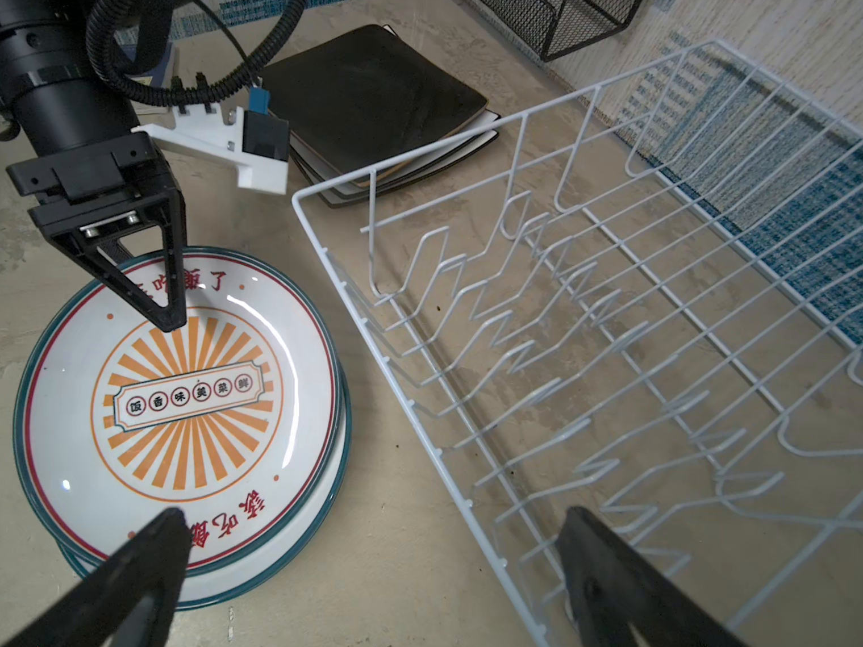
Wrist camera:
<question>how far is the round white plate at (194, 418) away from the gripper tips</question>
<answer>8.9 inches</answer>
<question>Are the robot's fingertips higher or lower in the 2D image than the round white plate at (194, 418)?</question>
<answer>lower</answer>
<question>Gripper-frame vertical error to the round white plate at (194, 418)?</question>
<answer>3.9 inches down</answer>
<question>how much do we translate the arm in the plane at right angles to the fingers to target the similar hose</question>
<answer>5.3 inches to the left; 4.6 inches up</answer>
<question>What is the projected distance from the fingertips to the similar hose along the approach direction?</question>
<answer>6.6 inches</answer>
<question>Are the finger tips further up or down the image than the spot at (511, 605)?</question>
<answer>up</answer>
